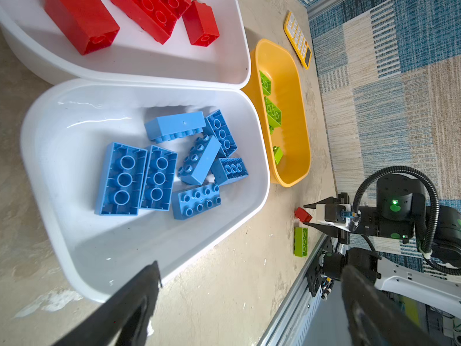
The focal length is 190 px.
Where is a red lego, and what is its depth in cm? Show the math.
Position in the image: (198, 17)
Opposite edges: (185, 28), (215, 18)
Apparent span = √((215 - 185)² + (28 - 18)²) = 32 px
Physical span ≈ 4.3 cm
Distance from the camera = focal length · physical span / apparent span = 190 · 4.3 / 32 = 25.5 cm
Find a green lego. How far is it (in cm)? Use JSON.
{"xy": [301, 231], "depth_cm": 47.8}
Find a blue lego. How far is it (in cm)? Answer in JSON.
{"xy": [121, 179], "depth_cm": 19.2}
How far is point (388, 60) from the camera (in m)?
0.636
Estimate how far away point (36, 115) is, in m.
0.118
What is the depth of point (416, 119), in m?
0.626
